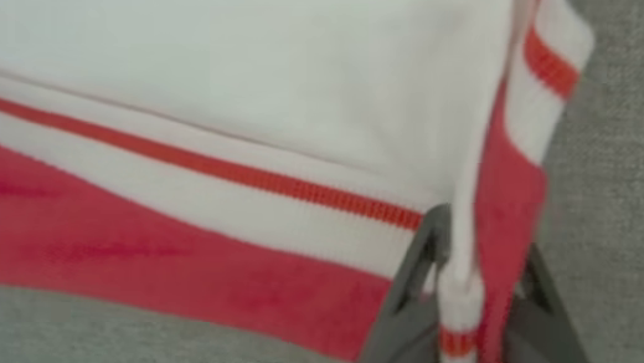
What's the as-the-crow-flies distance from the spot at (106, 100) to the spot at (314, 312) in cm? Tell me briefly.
Somewhere around 5.7 centimetres.
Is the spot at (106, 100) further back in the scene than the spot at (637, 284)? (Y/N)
Y
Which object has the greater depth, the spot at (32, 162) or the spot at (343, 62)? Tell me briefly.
The spot at (32, 162) is the farther one.
